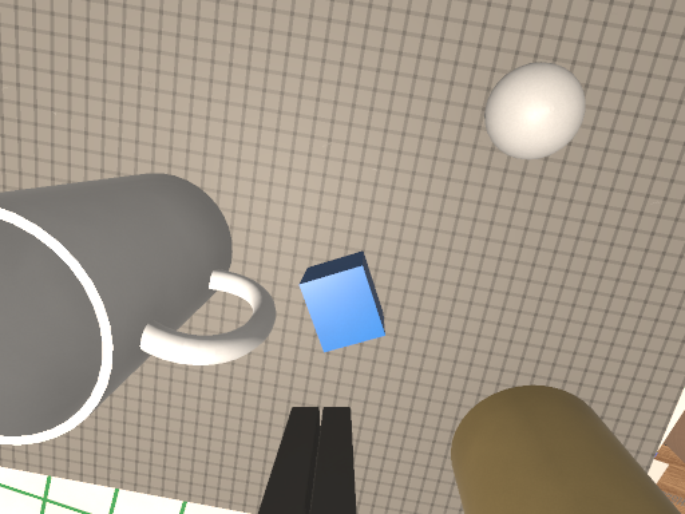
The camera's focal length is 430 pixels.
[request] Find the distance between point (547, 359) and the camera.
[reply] roughly 24 centimeters
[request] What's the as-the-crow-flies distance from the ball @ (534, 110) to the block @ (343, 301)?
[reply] roughly 11 centimeters
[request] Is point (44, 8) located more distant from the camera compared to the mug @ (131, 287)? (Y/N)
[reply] Y
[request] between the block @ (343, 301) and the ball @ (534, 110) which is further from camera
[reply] the block
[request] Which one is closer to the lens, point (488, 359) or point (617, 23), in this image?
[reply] point (617, 23)
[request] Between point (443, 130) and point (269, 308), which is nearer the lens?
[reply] point (269, 308)
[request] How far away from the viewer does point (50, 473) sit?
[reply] roughly 28 centimeters
